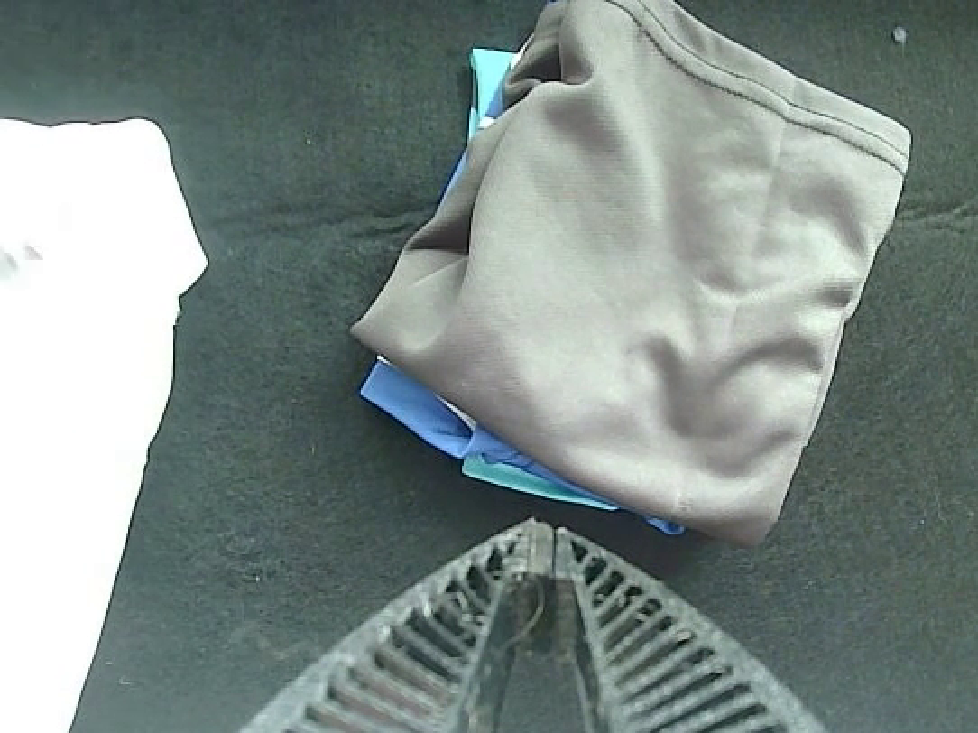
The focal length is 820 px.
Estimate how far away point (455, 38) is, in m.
0.342
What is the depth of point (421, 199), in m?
0.328
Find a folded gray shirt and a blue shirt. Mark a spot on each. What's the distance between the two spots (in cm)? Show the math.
Folded gray shirt: at (670, 307), depth ≈ 29.8 cm
Blue shirt: at (412, 403), depth ≈ 29.6 cm
Gap in the image plane ≈ 10.0 cm
Depth gap = 29.8 - 29.6 = 0.2 cm
Total distance = √(gap in the image plane² + depth gap²) = √(10.0² + 0.2²) = 10.0 cm
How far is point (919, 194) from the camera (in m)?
0.410
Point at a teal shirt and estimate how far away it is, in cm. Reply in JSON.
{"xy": [484, 82], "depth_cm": 33.0}
